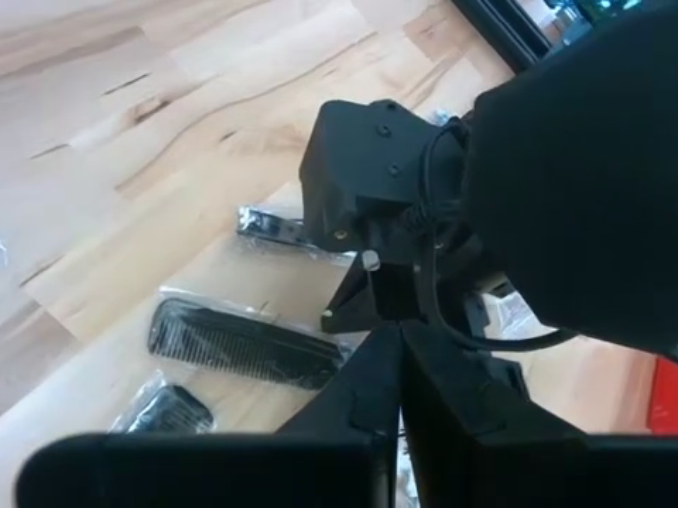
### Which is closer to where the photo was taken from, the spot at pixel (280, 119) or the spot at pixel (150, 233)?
spot at pixel (150, 233)

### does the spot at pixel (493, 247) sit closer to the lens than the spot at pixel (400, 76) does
Yes

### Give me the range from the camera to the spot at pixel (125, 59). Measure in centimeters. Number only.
27.4

